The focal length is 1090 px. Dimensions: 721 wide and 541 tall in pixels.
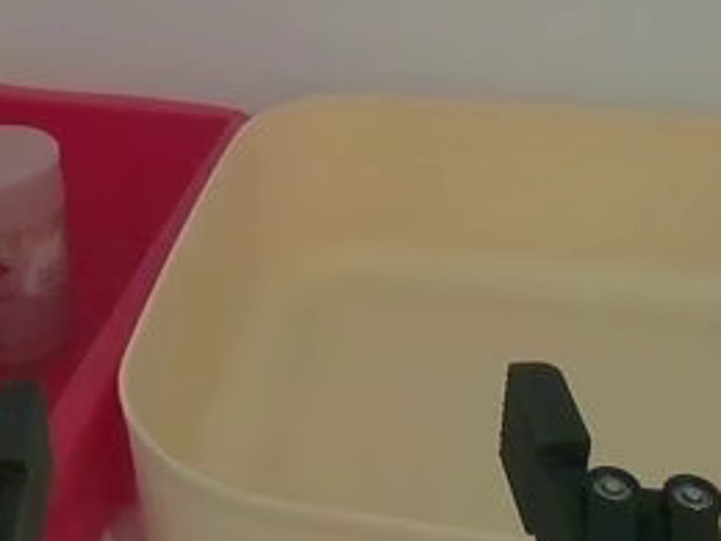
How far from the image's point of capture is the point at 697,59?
0.493 m

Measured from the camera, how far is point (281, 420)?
400 mm

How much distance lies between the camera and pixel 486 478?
38.8 centimetres

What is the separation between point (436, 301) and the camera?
1.517ft

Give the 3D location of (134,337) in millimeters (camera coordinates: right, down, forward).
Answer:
(-60, 18, 288)

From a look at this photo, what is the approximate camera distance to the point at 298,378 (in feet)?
1.373

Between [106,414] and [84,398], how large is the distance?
13mm

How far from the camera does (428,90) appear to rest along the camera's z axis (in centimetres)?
51.0

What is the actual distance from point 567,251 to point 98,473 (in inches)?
9.45

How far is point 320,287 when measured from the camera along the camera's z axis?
46.4 cm

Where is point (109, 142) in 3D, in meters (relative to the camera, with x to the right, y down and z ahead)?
(-0.110, -0.056, 0.465)

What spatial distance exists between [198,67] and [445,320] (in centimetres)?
17.4

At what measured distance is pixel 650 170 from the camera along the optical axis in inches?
18.24

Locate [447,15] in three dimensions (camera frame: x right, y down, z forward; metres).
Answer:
(0.039, -0.116, 0.494)

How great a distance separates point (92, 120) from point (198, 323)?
140 millimetres

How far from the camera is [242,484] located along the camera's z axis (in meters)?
0.373
